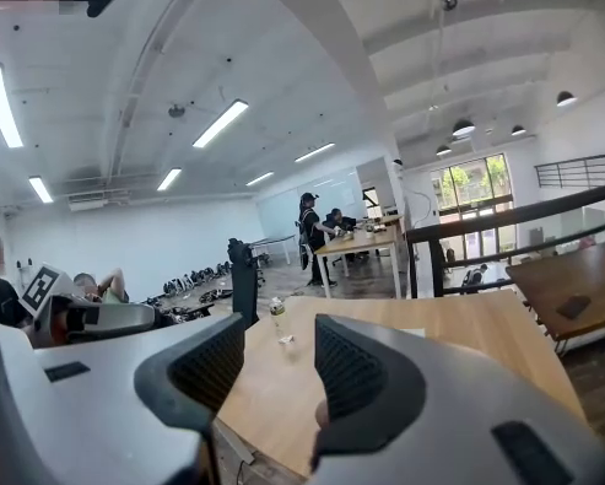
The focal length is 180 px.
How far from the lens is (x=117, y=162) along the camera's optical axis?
2.516 meters

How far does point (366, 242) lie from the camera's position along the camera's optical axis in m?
2.201

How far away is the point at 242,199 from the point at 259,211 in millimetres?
847

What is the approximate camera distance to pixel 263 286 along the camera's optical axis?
3.913m

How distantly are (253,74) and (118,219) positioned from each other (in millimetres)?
4865

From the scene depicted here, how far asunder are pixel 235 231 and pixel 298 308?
19.136 feet

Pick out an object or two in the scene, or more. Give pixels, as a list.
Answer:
- water bottle [281, 321]

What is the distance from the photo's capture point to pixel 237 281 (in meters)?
1.432

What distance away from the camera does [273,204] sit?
252.31 inches

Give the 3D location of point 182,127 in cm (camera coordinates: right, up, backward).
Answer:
(-236.4, 230.3, -280.6)

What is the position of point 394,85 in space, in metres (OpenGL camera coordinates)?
(2.103, 3.297, -3.036)

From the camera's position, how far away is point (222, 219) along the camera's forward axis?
19.652 ft

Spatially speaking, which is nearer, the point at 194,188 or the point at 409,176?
the point at 194,188

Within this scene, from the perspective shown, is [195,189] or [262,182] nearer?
[195,189]

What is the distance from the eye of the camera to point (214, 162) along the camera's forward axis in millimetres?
4893

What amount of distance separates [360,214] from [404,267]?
2.784 metres

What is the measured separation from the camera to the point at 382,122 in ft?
6.636

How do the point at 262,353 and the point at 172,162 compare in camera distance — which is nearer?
the point at 262,353
